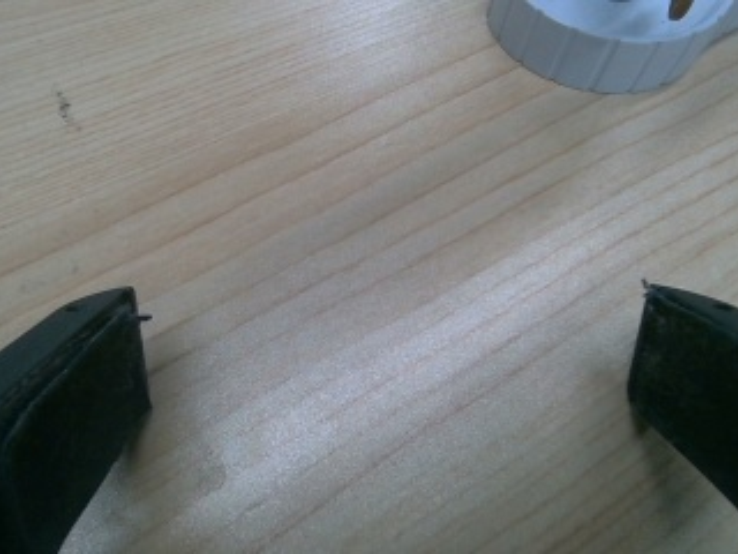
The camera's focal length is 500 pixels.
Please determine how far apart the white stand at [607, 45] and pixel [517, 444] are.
9.6 cm
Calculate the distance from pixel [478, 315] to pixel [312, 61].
8.2 cm
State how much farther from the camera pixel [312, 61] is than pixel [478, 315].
3.1 cm
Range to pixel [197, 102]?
12.6 cm
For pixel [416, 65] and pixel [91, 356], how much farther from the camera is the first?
6.9 cm
